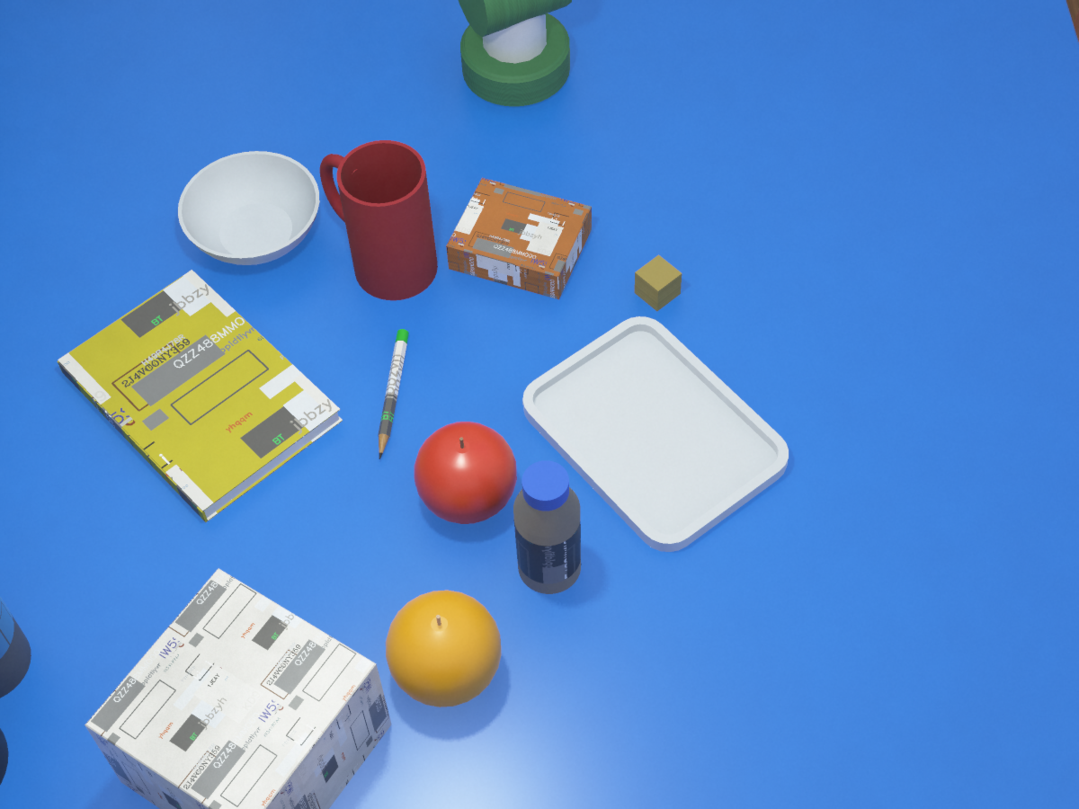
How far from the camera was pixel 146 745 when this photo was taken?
97.0 centimetres

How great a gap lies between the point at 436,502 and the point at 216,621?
0.588 feet

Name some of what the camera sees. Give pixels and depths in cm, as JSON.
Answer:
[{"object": "pencil", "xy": [392, 389], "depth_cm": 121.4}, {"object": "tray", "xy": [655, 432], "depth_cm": 119.2}]

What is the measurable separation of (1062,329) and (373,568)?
547 millimetres

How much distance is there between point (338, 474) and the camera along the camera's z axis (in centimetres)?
118.4

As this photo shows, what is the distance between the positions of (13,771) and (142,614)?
0.433ft

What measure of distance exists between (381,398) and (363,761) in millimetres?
286

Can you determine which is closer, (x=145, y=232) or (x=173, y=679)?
(x=173, y=679)

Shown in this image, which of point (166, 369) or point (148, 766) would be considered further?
point (166, 369)

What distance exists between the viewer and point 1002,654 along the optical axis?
108.9 centimetres

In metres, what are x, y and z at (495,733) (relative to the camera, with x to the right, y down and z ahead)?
(-0.028, 0.214, 1.067)

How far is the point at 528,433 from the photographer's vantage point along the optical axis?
47.20 inches

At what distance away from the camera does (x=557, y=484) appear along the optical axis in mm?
1041

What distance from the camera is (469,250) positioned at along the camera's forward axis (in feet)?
4.135

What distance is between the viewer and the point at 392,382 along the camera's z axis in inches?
47.94

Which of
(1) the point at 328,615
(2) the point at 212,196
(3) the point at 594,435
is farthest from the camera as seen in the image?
(2) the point at 212,196

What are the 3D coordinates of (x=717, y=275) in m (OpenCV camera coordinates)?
(0.138, -0.100, 1.277)

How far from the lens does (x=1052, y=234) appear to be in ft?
4.236
